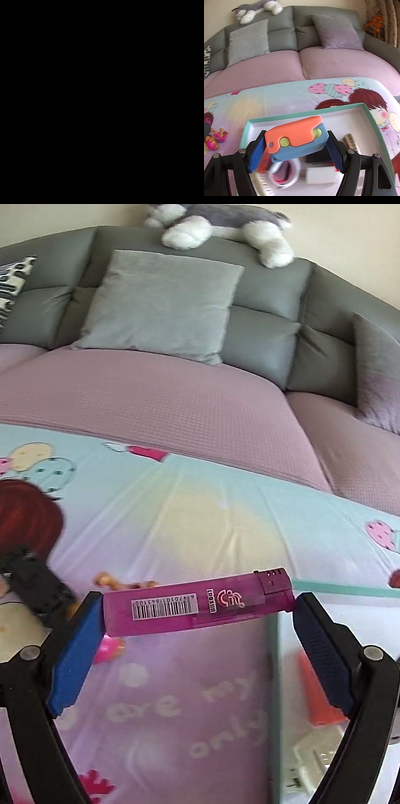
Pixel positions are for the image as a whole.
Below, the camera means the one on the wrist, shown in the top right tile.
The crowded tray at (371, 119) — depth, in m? 0.182 meters
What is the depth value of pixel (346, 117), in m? 0.218 meters
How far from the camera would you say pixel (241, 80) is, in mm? 424 millimeters
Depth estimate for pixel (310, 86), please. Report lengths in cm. 32.5 centimeters
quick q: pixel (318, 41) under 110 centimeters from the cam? yes
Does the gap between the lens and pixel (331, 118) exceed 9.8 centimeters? yes
